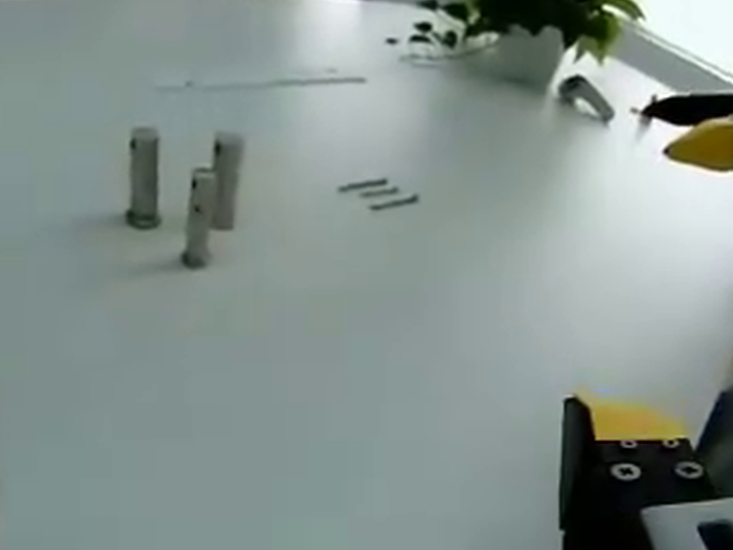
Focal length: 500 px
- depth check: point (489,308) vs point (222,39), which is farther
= point (222,39)
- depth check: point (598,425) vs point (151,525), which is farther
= point (151,525)
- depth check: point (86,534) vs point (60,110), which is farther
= point (60,110)
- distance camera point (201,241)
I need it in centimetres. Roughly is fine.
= 29
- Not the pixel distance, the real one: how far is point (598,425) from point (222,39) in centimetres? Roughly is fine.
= 74
